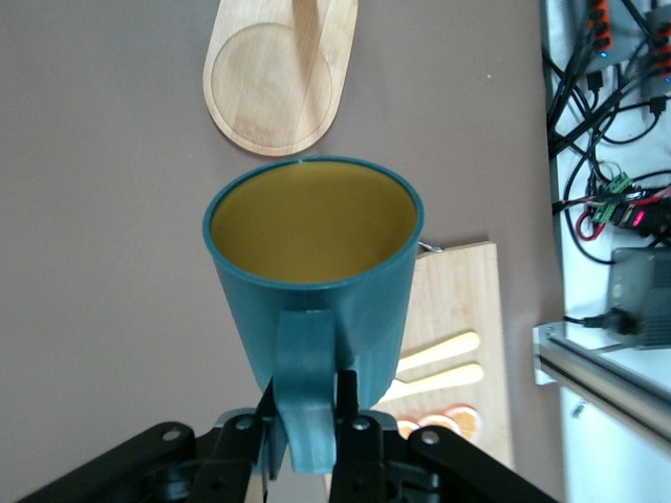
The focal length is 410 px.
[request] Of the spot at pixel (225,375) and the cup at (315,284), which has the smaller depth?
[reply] the cup at (315,284)
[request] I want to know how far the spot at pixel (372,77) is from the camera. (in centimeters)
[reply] approximately 43.2 cm
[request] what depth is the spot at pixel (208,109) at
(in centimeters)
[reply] approximately 41.0 cm
